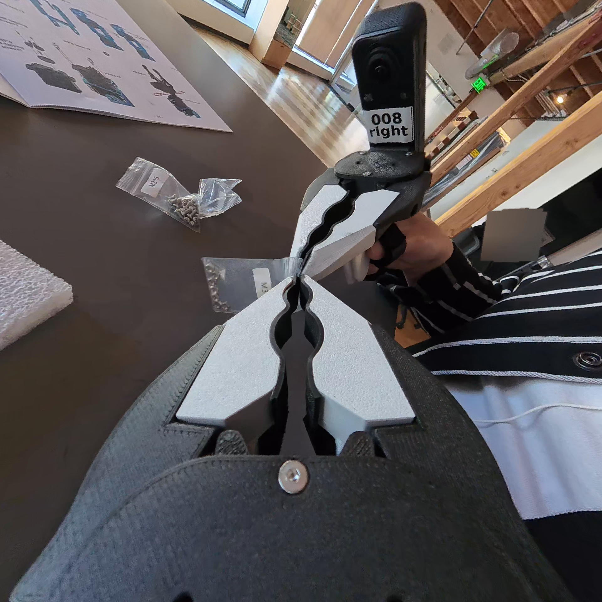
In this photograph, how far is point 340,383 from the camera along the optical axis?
0.241 feet

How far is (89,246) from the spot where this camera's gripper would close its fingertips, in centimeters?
12.6

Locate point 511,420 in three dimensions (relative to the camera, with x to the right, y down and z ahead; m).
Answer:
(0.130, 0.074, 0.156)

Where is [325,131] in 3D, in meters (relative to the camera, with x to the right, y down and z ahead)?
(0.477, -3.237, 4.833)

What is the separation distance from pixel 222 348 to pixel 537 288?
26.8 centimetres

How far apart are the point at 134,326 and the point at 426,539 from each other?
6.05 inches

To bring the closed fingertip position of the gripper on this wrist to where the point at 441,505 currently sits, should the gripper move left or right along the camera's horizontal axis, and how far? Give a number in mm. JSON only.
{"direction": "right", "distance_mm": 26}

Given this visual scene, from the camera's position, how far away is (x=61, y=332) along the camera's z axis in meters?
0.121

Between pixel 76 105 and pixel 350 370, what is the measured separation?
0.282 metres

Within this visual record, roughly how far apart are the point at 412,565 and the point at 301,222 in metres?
0.173

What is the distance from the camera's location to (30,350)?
0.111 m

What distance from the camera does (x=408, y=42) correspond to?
0.152 meters

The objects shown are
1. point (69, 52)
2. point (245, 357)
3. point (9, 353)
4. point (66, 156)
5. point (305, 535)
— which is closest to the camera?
point (305, 535)

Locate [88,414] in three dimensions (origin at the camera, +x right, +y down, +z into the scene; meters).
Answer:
(-0.094, 0.050, 0.112)

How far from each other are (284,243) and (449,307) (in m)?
0.188

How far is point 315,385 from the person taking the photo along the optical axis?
0.240ft

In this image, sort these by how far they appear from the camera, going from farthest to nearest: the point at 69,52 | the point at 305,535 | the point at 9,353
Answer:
the point at 69,52
the point at 9,353
the point at 305,535

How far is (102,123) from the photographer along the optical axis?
206mm

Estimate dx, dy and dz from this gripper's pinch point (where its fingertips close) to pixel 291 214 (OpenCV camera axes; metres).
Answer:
(-0.011, -0.094, 0.163)

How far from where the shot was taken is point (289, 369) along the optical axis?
19.0 centimetres

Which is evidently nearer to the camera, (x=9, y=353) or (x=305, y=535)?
(x=305, y=535)

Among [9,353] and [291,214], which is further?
[291,214]

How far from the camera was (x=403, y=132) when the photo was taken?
0.668 ft

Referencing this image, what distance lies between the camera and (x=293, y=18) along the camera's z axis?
4.675 meters

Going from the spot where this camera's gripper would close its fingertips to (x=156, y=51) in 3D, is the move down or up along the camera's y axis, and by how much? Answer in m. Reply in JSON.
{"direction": "up", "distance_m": 0.306}

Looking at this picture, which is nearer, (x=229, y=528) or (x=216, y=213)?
(x=229, y=528)

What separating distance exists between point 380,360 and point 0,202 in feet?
0.672
